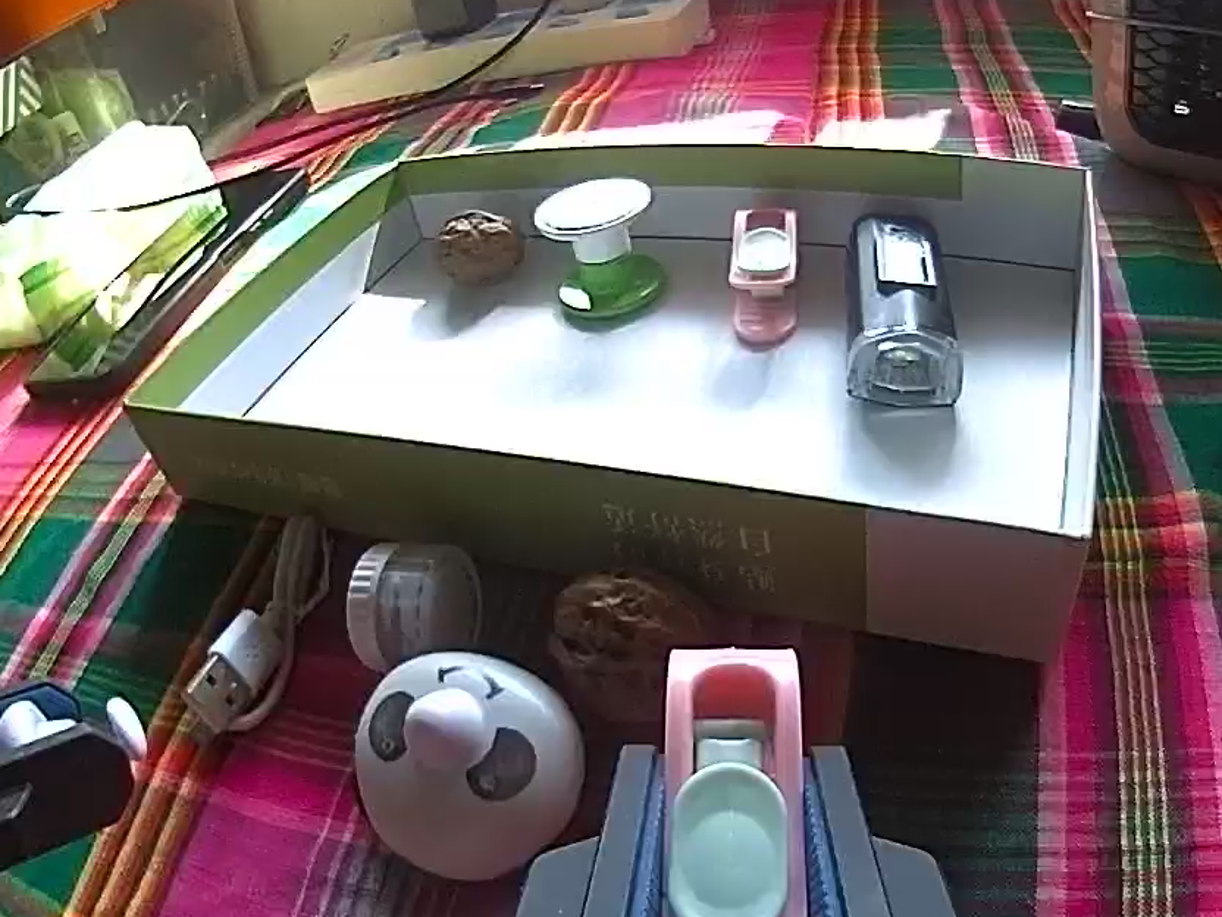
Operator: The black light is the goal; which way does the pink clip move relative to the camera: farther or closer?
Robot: Farther.
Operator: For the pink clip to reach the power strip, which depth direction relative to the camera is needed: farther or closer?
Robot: Farther.
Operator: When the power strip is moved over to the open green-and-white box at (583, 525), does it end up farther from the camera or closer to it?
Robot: Closer.
